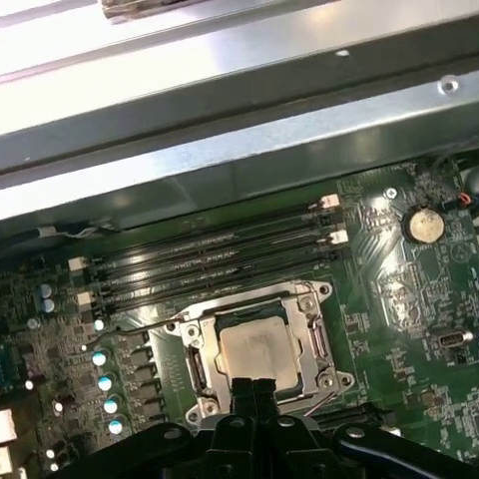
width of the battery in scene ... 2.4 cm.
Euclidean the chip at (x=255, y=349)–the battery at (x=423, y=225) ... 12.1 cm.
